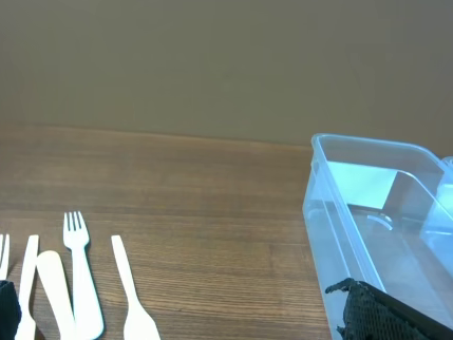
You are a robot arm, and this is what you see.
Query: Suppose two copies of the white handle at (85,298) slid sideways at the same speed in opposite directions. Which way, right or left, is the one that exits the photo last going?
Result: Right
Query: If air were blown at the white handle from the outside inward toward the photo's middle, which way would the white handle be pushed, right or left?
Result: Right
